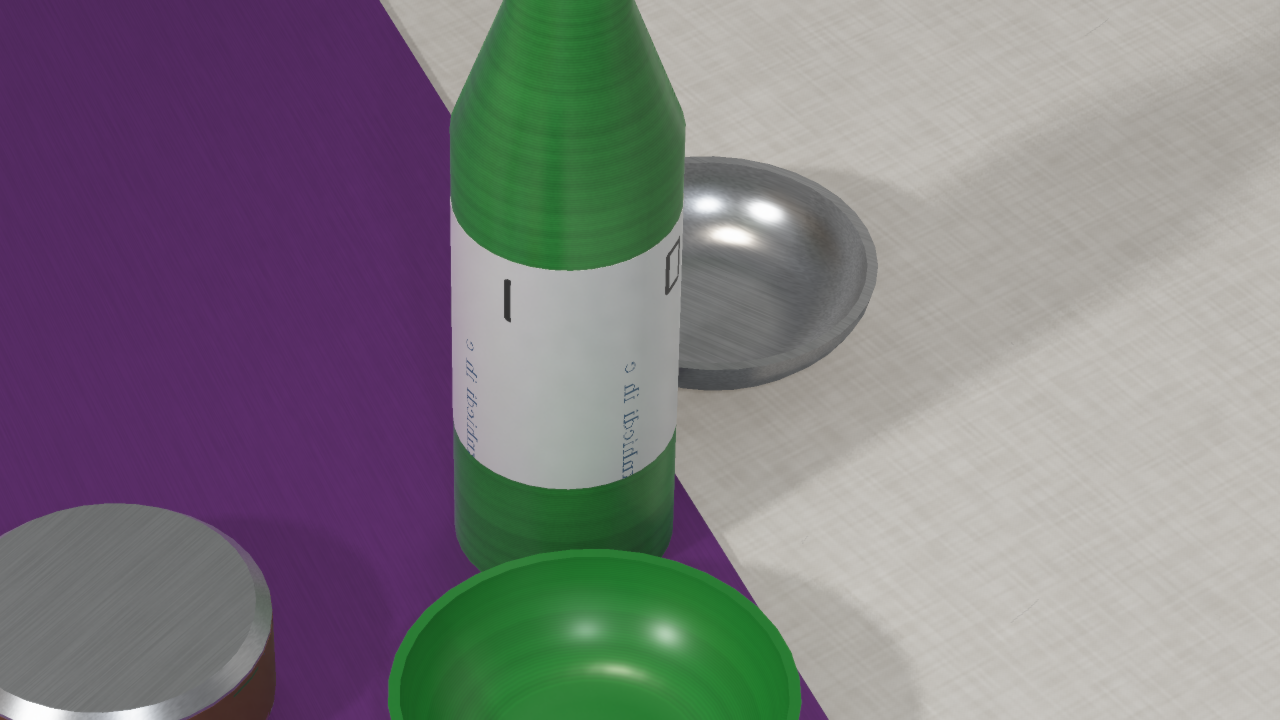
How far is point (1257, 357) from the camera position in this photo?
4.242 ft

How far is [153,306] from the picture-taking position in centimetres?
129.7

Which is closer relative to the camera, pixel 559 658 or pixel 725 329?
pixel 559 658

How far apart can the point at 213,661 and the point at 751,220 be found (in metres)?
0.253

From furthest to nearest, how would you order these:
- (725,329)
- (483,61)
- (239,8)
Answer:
(239,8), (725,329), (483,61)

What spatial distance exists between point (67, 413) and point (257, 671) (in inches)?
5.70

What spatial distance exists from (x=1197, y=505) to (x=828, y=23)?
0.786ft

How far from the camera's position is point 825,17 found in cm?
141.2

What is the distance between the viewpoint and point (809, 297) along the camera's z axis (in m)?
1.296

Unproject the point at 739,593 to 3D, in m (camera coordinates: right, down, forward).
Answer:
(0.026, 0.061, 1.171)

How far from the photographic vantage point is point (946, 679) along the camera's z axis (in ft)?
3.912

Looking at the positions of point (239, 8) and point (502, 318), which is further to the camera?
point (239, 8)

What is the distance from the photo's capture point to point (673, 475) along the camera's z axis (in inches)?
47.76

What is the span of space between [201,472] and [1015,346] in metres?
0.238

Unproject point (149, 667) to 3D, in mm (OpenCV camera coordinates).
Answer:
(-124, 78, 1137)

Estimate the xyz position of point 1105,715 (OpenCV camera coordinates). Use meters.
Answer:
(0.123, 0.094, 1.183)

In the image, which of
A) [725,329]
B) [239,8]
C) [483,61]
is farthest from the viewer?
[239,8]

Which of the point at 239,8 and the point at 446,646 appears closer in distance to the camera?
the point at 446,646

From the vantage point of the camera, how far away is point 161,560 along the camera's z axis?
45.93 inches

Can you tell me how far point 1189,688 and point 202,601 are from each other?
10.32 inches

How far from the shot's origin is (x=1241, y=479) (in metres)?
1.254

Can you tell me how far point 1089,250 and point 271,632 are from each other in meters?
0.303

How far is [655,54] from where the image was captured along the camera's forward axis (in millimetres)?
1126
